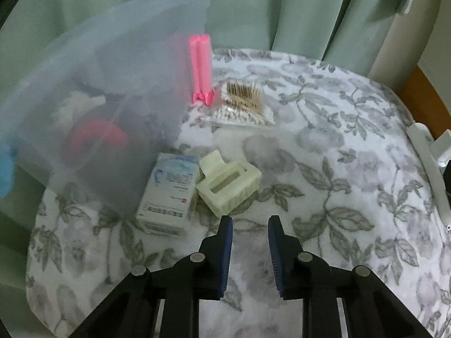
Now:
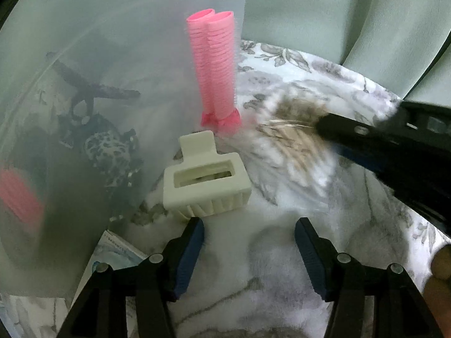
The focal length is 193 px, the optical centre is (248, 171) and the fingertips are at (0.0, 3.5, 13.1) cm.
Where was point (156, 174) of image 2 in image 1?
[177, 130]
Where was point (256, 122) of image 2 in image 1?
[224, 97]
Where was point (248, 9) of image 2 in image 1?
[205, 27]
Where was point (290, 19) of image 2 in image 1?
[229, 27]
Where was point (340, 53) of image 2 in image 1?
[268, 42]
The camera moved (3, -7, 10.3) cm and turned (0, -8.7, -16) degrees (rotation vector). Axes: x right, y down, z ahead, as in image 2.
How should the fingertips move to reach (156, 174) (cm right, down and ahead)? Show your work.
In image 1: (177, 130)
Lens distortion: small
Without the rotation = (177, 130) rotated by (0, 8.7, 16) degrees = (222, 118)
Shift in x = 222 - 156 = 66 px
Pixels from centre = 222 - 248 = -26 px
Depth = (focal length * move right - pixels from centre * move ahead) / shift = (193 * 3 - (-26) * 10.3) / 66 = (579 - (-267.8)) / 66 = 846.8 / 66 = 12.8 cm
Right of the camera ~ -6.6 cm
Down from the camera ~ 0.2 cm
From the fingertips = (right, down, depth) - fingertips = (-6.6, 0.2, 12.8) - (0.0, 3.5, 13.1) = (-6.6, -3.3, -0.3) cm
Between the fingers? no
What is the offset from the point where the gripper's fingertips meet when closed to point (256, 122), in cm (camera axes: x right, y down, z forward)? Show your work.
In image 1: (224, 97)
Lens distortion: too large to triangulate
Estimated depth ~ 17.5 cm
Right of the camera = (x - centre x) * depth / focal length = (256 - 248) * 17.5 / 193 = 0.7 cm
Down from the camera = (y - centre y) * depth / focal length = (122 - 171) * 17.5 / 193 = -4.4 cm
From the fingertips = (right, down, depth) - fingertips = (0.7, -4.4, 17.5) - (0.0, 3.5, 13.1) = (0.7, -7.9, 4.4) cm
Between the fingers? no
